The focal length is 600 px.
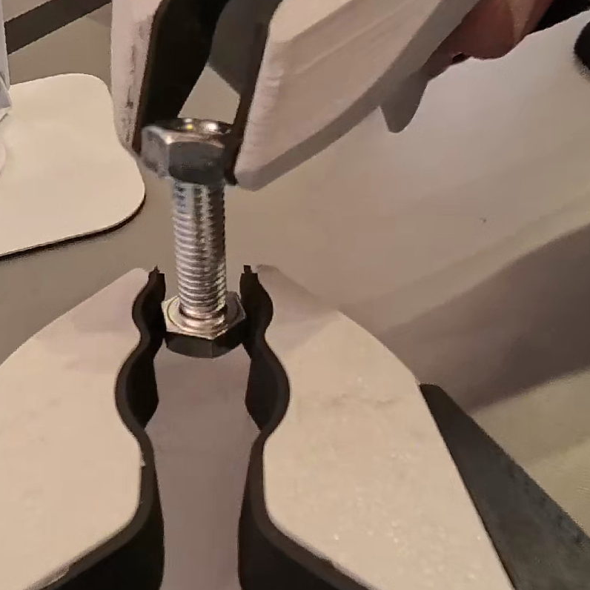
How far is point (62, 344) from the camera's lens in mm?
96

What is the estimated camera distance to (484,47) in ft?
0.408

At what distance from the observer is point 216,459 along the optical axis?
0.218m

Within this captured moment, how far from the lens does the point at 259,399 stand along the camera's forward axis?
0.343 ft

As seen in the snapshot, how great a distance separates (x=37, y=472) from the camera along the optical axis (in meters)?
0.072

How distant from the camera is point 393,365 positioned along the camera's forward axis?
0.327 feet
